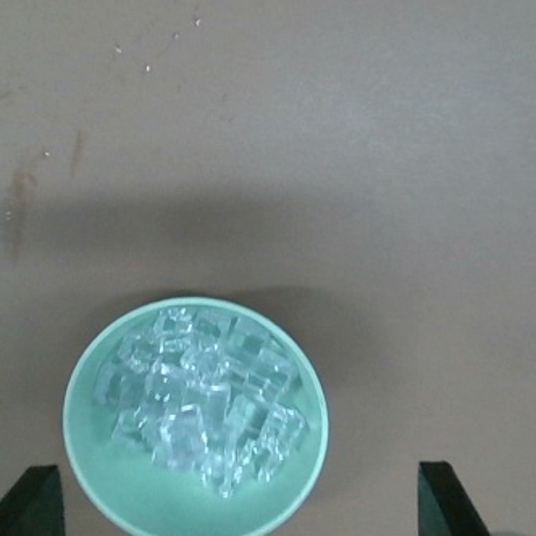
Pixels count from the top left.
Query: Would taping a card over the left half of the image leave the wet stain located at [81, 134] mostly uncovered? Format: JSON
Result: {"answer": "no"}
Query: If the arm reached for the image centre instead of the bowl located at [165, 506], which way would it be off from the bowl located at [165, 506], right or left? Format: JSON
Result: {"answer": "right"}
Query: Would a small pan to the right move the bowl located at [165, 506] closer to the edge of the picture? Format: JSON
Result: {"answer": "yes"}
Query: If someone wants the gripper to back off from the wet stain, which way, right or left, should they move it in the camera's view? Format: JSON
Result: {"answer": "right"}
